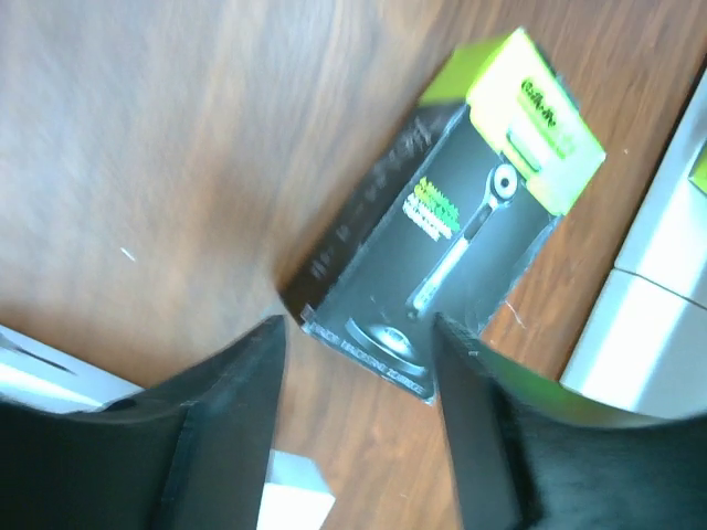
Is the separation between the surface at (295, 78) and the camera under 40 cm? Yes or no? Yes.
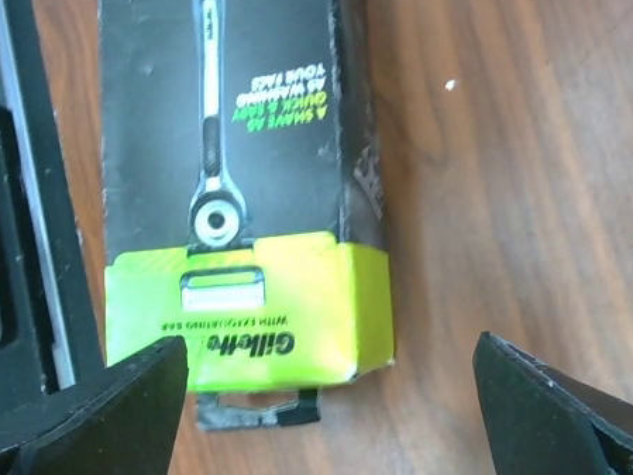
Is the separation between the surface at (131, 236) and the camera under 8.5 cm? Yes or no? No.
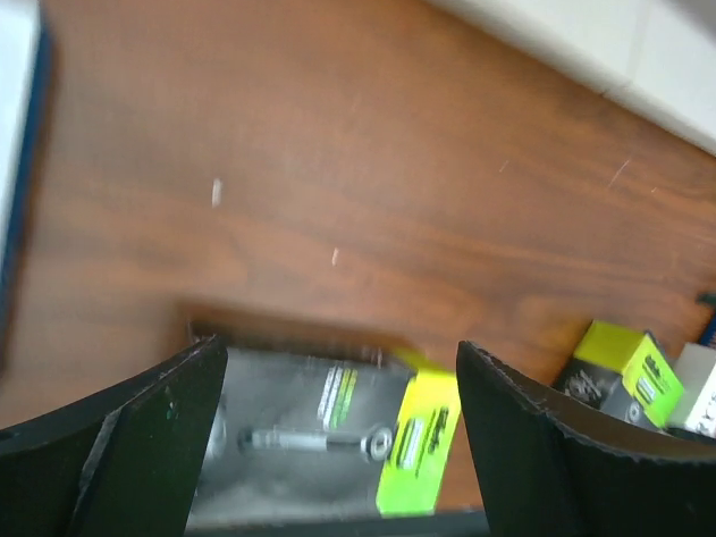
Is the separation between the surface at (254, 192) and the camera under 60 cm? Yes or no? Yes.
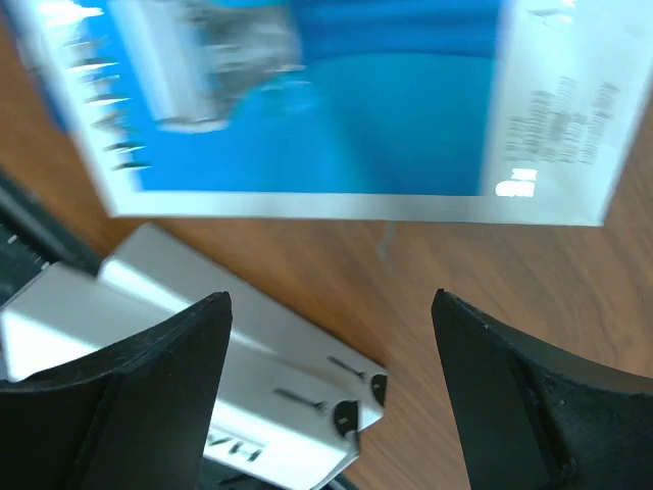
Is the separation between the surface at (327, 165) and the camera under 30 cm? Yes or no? Yes.
